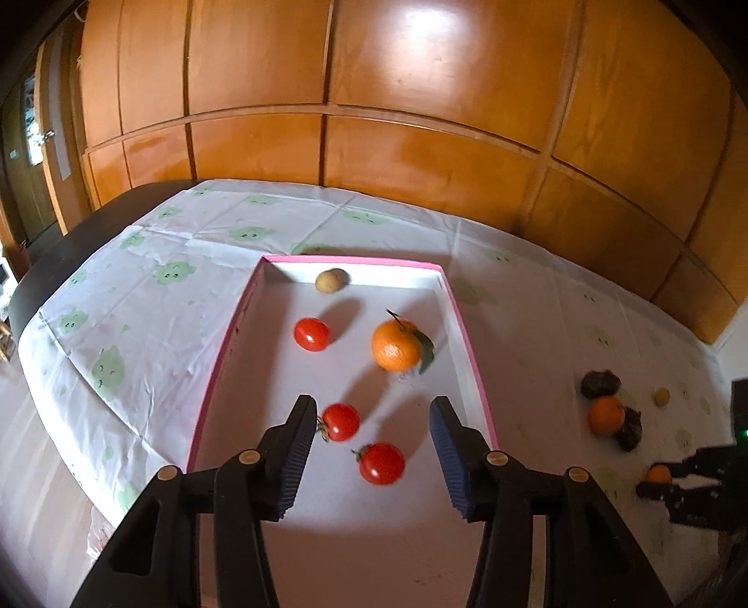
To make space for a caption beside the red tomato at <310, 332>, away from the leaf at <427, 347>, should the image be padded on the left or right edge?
left
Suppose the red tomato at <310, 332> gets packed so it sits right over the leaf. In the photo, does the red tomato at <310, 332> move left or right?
right
